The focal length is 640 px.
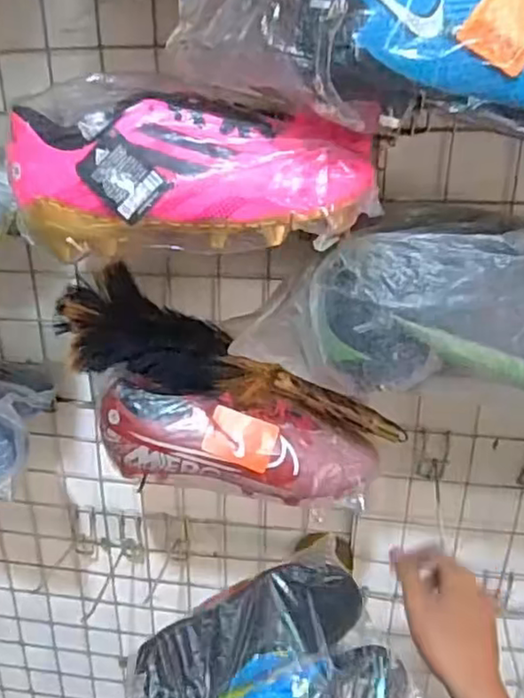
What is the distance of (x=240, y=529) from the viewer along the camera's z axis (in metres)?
0.772

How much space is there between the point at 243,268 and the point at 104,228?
0.698ft

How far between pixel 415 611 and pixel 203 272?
14.07 inches

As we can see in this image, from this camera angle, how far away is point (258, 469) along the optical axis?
0.521 m

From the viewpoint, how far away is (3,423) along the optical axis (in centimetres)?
58.1

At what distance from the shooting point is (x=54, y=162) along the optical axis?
1.380 feet

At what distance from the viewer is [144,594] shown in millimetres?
825

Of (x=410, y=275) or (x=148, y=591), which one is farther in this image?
(x=148, y=591)

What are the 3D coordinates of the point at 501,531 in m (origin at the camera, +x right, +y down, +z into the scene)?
(0.262, 0.202, 0.715)

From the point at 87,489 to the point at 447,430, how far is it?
0.429m

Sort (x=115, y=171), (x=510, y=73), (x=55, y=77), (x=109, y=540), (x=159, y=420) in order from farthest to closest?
(x=109, y=540) → (x=55, y=77) → (x=159, y=420) → (x=115, y=171) → (x=510, y=73)

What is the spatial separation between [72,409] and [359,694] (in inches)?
16.81

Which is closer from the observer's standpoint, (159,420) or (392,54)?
(392,54)

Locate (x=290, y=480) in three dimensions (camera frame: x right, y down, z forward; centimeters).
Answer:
(2.3, 10.8, 52.3)

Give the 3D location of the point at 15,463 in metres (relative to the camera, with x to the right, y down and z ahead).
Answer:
(-0.227, 0.106, 0.569)

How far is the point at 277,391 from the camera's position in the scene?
565 mm

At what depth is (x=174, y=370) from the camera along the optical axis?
21.94 inches

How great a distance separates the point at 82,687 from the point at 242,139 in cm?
86.4

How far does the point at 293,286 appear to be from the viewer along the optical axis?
482 mm

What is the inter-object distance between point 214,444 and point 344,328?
151 millimetres

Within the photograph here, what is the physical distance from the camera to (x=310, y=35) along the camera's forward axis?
36.6 cm

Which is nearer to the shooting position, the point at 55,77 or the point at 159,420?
the point at 159,420

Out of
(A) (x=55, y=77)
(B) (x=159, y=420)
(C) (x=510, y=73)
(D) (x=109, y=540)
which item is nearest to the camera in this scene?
(C) (x=510, y=73)
